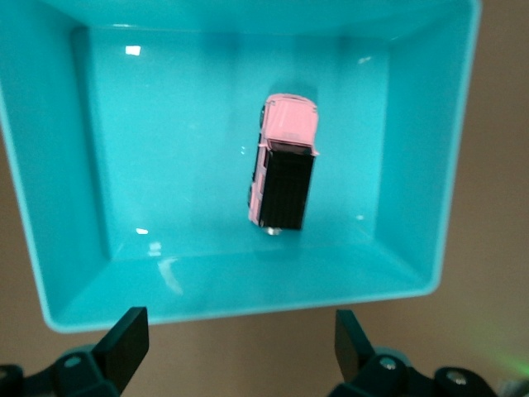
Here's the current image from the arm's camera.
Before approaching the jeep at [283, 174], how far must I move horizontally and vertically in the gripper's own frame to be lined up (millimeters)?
right 26 millimeters / up 69 millimeters

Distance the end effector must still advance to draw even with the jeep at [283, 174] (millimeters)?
113 millimeters

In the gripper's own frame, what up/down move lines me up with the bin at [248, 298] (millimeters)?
down 37 millimeters

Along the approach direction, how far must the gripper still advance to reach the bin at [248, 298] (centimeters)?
10.4 centimeters

